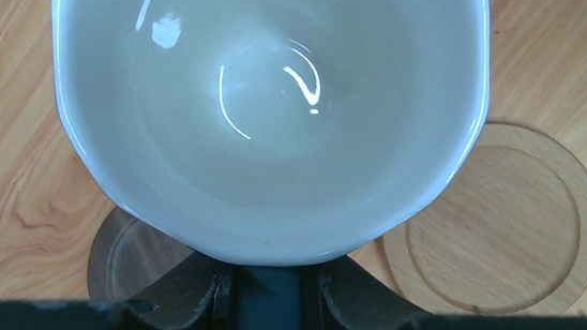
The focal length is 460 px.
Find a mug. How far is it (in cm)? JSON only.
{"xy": [273, 25], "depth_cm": 10.6}
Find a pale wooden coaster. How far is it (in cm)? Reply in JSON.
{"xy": [494, 254], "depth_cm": 19.6}
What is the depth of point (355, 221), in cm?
8.8
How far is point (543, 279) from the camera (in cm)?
19.4
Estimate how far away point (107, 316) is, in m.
0.03
